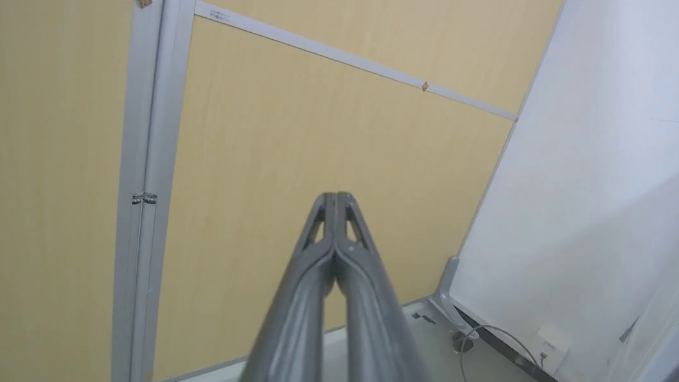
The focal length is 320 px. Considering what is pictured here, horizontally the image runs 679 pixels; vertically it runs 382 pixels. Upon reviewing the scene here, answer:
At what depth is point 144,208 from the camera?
0.493 m

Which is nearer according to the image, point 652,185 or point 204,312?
point 204,312

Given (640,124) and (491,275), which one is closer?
(640,124)

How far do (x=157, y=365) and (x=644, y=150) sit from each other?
52.76 inches

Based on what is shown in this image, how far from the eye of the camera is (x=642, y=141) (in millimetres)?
853

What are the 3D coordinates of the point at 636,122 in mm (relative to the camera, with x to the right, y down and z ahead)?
(863, -200, 863)

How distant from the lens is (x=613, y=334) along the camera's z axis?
90.0 centimetres

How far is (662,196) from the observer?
32.26 inches

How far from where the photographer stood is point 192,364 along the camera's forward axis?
66.0 centimetres

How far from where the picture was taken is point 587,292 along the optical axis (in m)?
0.951

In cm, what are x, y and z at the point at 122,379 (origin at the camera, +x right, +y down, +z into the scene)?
(-41.4, 36.1, 58.4)

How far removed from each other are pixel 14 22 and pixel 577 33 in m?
1.353

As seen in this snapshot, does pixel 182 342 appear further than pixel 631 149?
No

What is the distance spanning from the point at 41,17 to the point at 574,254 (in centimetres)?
133.5

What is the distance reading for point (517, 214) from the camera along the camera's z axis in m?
1.111

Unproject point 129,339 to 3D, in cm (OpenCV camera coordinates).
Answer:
(-38.1, 27.0, 56.1)

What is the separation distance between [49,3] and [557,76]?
1280 mm

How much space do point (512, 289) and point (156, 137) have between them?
119.9 cm

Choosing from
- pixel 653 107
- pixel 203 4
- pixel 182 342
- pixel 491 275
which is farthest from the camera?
pixel 491 275

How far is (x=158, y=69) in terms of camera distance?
439mm

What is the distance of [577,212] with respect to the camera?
3.188ft

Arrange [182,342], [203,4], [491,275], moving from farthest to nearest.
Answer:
[491,275] > [182,342] > [203,4]

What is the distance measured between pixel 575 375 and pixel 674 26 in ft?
3.546
